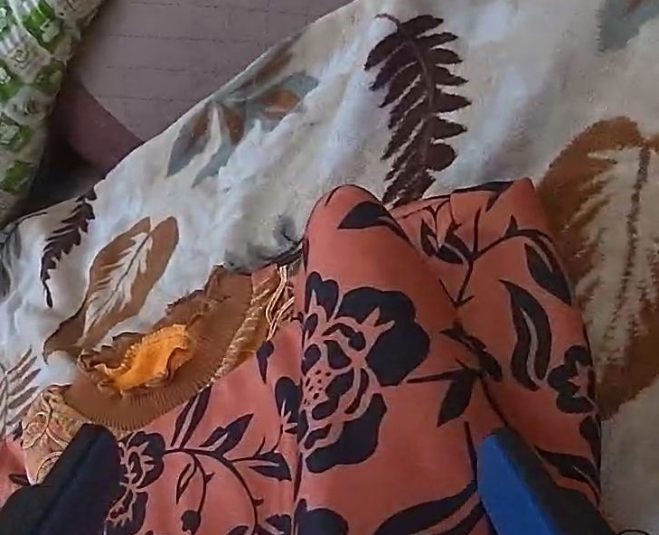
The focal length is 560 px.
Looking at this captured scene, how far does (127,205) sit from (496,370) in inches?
15.99

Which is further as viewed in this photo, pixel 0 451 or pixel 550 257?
pixel 0 451

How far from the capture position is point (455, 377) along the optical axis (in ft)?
0.49

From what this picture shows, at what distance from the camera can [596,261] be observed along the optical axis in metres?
0.21

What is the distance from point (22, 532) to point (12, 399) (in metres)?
0.46

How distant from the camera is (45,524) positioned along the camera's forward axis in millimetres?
74

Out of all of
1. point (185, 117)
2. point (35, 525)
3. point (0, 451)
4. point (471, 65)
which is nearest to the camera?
point (35, 525)

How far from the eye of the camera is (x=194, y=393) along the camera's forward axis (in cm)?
29.6

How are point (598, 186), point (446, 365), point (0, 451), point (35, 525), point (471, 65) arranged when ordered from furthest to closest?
point (0, 451) → point (471, 65) → point (598, 186) → point (446, 365) → point (35, 525)

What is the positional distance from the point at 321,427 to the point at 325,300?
0.04m

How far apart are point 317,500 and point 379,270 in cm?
7.5

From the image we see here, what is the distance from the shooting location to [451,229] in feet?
0.77

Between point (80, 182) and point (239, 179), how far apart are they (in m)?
0.29

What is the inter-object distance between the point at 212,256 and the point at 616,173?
0.837 feet

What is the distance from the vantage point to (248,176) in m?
0.39

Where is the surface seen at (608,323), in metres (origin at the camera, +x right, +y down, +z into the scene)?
(0.110, 0.021, 0.198)

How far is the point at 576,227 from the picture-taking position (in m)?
0.23

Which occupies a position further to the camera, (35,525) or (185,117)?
(185,117)

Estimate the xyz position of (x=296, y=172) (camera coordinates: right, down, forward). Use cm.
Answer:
(-2.2, -6.2, 36.2)

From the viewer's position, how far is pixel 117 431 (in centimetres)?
31.1

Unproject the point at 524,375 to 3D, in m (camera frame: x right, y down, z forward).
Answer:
(0.067, 0.036, 0.180)

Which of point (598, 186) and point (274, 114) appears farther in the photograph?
point (274, 114)

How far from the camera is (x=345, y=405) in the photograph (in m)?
0.15
